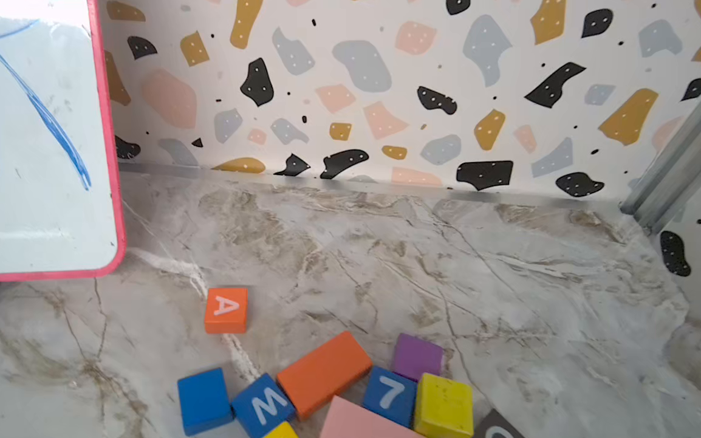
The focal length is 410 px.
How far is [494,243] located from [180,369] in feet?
0.941

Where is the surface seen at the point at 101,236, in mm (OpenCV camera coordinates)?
(-184, 12, 276)

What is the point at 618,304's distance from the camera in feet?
1.199

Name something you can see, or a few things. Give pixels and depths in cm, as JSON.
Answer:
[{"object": "block", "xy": [226, 309], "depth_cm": 28.6}]

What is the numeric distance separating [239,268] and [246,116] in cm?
15.6

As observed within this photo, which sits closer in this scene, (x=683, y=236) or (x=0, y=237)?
(x=0, y=237)

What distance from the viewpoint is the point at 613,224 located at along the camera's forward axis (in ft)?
1.426

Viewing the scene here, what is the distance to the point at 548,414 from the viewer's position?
0.289 meters

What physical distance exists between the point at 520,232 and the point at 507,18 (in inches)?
6.85

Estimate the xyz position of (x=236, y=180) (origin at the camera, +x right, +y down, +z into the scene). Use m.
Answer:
(-0.118, -0.036, 0.406)

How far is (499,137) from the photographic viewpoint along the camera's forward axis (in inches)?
17.14

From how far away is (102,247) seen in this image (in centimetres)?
27.8

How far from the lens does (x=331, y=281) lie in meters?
0.337

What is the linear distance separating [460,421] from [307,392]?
0.091 m

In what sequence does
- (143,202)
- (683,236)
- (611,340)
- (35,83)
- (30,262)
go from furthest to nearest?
(683,236)
(143,202)
(611,340)
(30,262)
(35,83)

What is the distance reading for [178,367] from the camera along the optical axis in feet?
0.871

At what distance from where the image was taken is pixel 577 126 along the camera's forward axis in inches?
16.99

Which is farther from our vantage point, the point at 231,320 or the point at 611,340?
the point at 611,340
